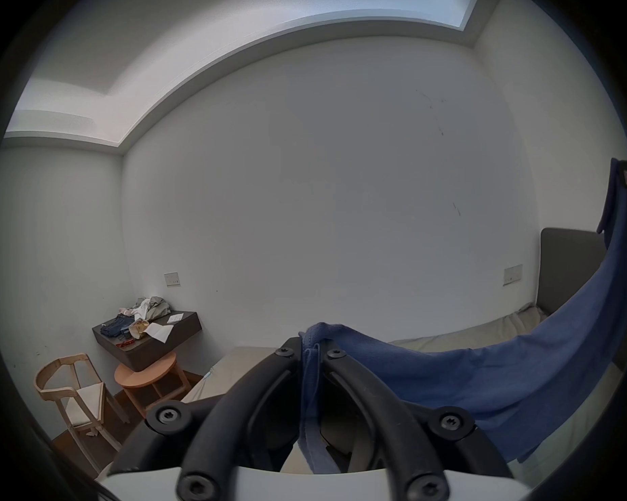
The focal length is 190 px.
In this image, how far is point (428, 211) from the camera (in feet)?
2.567

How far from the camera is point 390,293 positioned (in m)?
0.868

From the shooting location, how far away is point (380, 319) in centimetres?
89.5

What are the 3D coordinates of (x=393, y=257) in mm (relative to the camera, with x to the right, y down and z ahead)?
(371, 31, 845)

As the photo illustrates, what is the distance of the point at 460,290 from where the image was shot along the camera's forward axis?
78.4 centimetres

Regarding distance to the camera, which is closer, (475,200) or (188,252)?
(475,200)

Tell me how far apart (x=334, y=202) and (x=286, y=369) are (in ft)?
2.791

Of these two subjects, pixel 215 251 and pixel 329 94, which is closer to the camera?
pixel 329 94

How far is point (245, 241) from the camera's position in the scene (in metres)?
0.996

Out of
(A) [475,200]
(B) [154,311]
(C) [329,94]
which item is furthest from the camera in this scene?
(B) [154,311]

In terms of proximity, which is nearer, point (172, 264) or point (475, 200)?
point (475, 200)

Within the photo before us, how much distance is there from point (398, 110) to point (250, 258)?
1.098 meters

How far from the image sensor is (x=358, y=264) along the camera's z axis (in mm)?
885

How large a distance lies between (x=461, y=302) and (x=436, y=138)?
0.838 meters

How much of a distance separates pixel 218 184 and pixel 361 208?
0.803m

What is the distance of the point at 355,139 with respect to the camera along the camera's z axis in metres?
0.810

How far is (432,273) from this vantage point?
810mm

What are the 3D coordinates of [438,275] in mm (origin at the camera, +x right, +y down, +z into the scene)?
(607, 120, 804)

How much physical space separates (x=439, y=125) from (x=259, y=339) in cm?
156.2

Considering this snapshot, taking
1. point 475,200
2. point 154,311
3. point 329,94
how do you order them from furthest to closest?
point 154,311, point 329,94, point 475,200

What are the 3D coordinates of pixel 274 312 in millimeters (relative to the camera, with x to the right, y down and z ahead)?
(-218, 341, 1015)

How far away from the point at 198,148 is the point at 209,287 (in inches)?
35.66

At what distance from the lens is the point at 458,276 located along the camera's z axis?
2.557 ft
